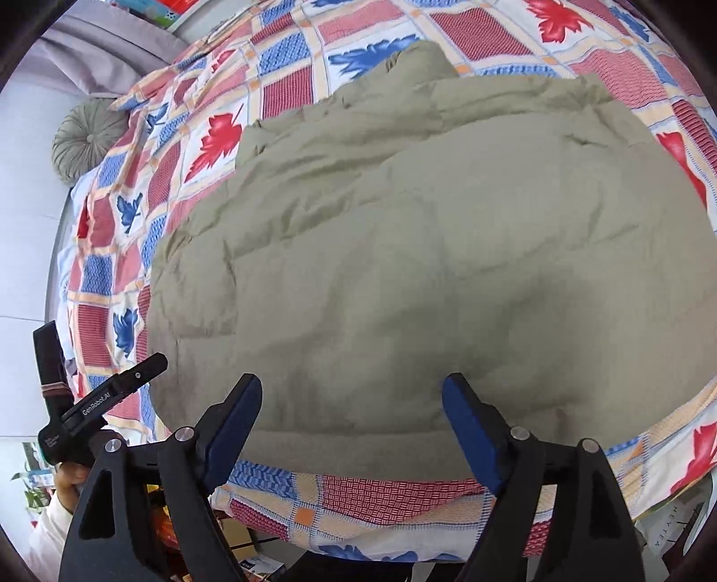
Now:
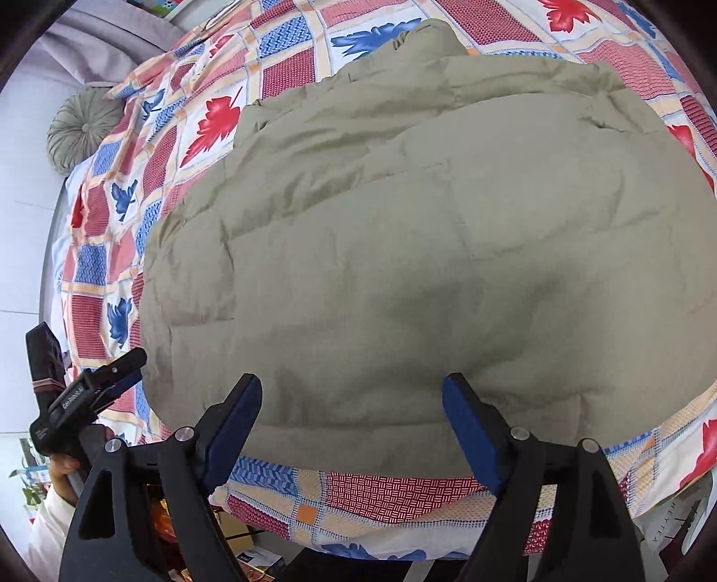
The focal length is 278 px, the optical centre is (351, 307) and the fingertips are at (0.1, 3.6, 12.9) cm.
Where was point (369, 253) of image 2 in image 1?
[359, 273]
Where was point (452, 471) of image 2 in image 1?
[438, 476]
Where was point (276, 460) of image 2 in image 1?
[276, 463]
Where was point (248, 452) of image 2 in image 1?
[249, 457]
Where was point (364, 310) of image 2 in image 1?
[354, 325]
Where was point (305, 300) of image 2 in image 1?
[301, 318]
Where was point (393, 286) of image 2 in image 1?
[380, 303]
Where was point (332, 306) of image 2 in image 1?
[325, 323]
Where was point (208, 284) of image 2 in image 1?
[212, 300]
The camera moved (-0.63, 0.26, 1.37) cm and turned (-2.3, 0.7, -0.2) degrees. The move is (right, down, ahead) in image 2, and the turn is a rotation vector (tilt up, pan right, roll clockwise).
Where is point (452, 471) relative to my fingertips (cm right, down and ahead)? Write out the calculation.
Same point in image 1: (438, 476)
Lens distortion: too large to triangulate
Estimated depth: about 11.4 cm
Right of the camera: about 5.0 cm
Down from the camera: about 8.2 cm
From the fingertips = (right, down, depth) - fingertips = (5.0, 8.2, 11.4) - (0.1, 3.6, 12.9) = (4.9, 4.6, -1.5) cm
Would closing now pinch that exact spot? no
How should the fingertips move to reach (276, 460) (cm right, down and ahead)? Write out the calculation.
Same point in image 1: (276, 463)
Lens distortion: too large to triangulate
Estimated depth: about 16.3 cm
Right of the camera: about -5.1 cm
Down from the camera: about 10.4 cm
From the fingertips = (right, down, depth) - fingertips = (-5.1, 10.4, 16.3) - (0.1, 3.6, 12.9) = (-5.2, 6.8, 3.4) cm
Would closing now pinch that exact spot? no
